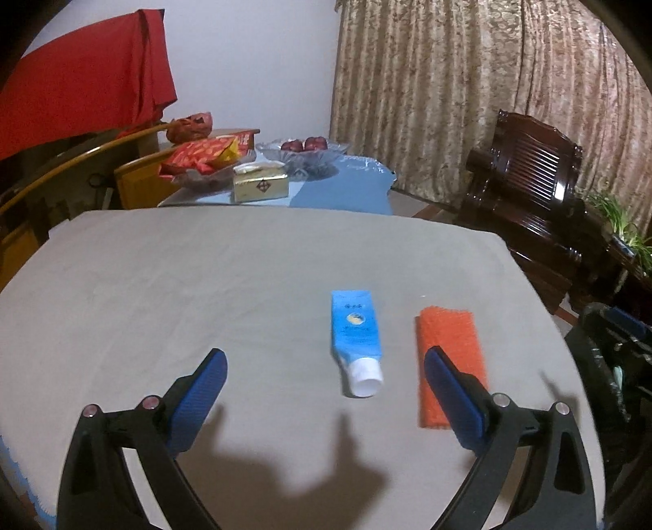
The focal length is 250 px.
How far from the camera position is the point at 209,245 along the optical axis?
367mm

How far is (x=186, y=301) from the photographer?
27.0 centimetres

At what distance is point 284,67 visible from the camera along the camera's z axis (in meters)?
1.441

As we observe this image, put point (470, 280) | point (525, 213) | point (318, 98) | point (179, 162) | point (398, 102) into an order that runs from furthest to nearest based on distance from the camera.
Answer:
point (318, 98) > point (398, 102) > point (525, 213) > point (179, 162) > point (470, 280)

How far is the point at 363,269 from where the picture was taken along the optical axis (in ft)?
1.094

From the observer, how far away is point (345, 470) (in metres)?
0.145

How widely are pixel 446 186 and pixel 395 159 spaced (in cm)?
51.0

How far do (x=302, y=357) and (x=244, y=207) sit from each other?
0.363 m

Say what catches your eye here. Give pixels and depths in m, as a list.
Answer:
- grey-covered table [204,285]: 0.294 m
- white cap [367,377]: 0.182 m

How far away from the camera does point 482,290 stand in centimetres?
31.2

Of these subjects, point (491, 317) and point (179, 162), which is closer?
point (491, 317)

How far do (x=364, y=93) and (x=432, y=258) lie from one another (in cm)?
219.3

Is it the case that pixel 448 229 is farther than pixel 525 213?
No

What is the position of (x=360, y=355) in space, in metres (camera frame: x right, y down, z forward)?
(0.029, 0.066, 0.205)

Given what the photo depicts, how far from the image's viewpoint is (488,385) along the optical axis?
0.646 feet

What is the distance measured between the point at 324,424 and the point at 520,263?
131.4cm

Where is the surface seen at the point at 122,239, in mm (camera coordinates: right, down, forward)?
(-413, -79, 379)

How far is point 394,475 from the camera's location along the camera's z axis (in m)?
0.140
